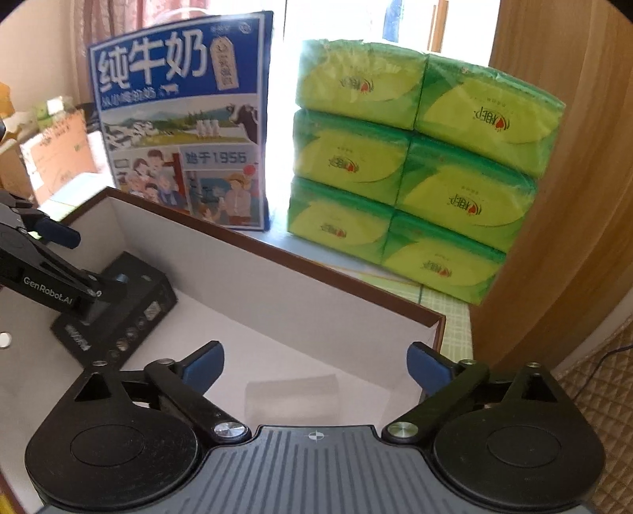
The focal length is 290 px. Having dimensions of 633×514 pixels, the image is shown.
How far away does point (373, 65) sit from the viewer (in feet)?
0.72

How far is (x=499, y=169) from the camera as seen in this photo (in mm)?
219

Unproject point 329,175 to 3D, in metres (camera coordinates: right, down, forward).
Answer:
(0.015, -0.107, 0.311)

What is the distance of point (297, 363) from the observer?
0.851ft

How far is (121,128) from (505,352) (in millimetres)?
822

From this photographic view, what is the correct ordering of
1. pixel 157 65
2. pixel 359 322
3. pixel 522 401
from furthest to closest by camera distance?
pixel 157 65
pixel 359 322
pixel 522 401

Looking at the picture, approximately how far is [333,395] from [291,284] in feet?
0.35

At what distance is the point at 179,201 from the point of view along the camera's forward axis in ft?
1.15

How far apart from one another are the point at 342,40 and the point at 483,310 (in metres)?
0.50

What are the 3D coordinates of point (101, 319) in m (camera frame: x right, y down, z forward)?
(-0.199, 0.043, 0.220)

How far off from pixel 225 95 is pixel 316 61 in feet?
0.33

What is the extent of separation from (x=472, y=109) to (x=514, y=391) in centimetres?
23.7

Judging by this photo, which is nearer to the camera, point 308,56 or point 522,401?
point 522,401

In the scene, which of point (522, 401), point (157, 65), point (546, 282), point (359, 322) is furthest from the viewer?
point (546, 282)

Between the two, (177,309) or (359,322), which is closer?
(359,322)

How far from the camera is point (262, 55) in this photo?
0.743 ft

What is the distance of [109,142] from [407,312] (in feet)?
1.26

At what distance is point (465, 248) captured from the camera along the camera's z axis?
27.9 centimetres

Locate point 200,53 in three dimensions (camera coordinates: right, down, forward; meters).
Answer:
(-0.115, -0.221, 0.218)

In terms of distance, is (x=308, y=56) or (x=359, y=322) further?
(x=308, y=56)

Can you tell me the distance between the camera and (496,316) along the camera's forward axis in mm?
499

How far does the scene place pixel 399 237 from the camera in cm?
31.2

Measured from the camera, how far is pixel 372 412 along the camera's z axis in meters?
0.23
